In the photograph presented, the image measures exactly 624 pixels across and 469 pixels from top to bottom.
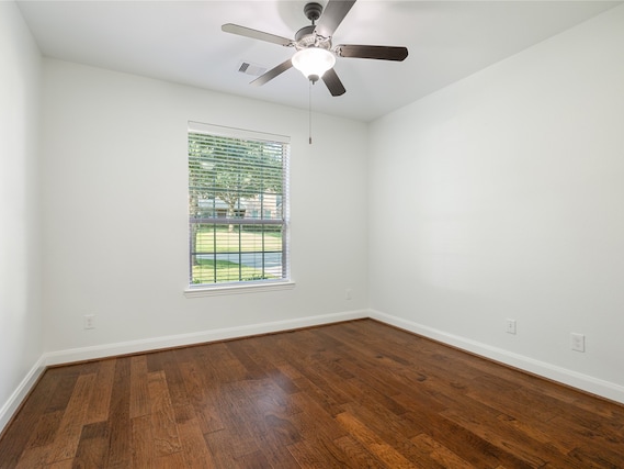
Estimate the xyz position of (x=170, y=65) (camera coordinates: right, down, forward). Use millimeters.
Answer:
(-1240, -1480, 2888)

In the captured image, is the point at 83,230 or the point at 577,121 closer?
the point at 577,121

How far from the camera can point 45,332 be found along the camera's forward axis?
9.07 feet

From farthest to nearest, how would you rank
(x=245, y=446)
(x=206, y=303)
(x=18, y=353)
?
1. (x=206, y=303)
2. (x=18, y=353)
3. (x=245, y=446)

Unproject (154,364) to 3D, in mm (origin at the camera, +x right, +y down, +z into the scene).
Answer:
(-1363, 1117, 2842)

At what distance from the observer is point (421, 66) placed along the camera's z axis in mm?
2926

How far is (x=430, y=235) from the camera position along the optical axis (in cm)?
358

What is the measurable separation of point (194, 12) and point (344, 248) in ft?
9.55

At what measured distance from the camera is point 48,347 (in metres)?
2.77

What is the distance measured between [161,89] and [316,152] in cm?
178

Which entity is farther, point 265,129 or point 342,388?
point 265,129

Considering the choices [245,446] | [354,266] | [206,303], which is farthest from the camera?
[354,266]

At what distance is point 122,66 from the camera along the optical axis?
2.91 m

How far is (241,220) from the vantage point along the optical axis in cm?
365

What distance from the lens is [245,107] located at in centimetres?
360

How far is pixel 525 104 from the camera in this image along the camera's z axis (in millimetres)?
2705

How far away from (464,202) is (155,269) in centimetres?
306

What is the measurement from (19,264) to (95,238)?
2.45 ft

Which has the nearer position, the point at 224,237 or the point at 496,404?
the point at 496,404

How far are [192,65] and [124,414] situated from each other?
2736 mm

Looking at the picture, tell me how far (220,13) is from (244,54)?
1.64ft

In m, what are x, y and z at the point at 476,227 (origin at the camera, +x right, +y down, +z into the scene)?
(1.54, -0.06, 3.12)

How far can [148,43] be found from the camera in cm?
255
